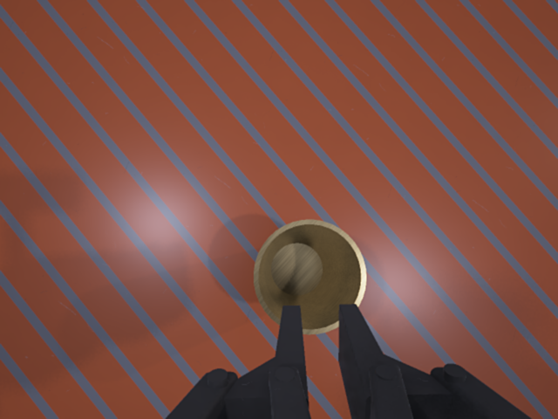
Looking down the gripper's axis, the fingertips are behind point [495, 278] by 19.0 cm.
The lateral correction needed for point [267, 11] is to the left.
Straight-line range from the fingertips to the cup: 18.8 cm.
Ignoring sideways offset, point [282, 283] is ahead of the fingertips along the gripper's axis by 17.4 cm.
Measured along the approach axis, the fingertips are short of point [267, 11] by 26.4 cm.
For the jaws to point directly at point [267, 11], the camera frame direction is up.
